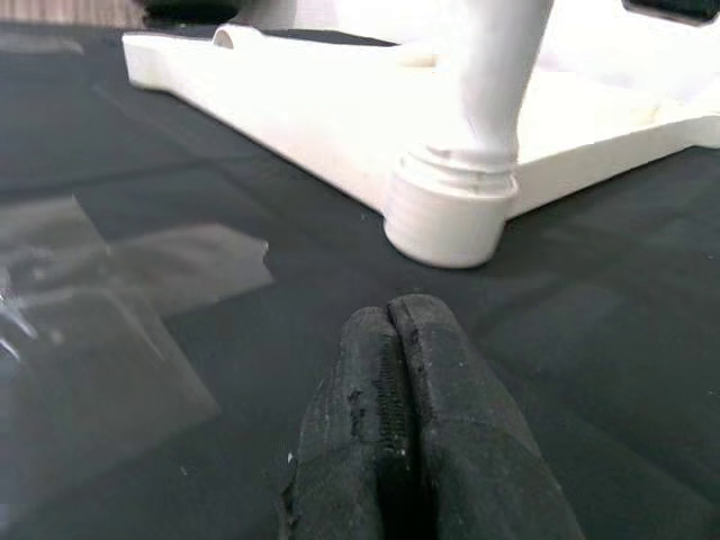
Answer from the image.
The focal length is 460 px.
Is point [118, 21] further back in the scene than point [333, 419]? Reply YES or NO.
YES
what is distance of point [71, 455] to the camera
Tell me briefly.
11.1cm.
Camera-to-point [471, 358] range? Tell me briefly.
The depth is 7.3cm.
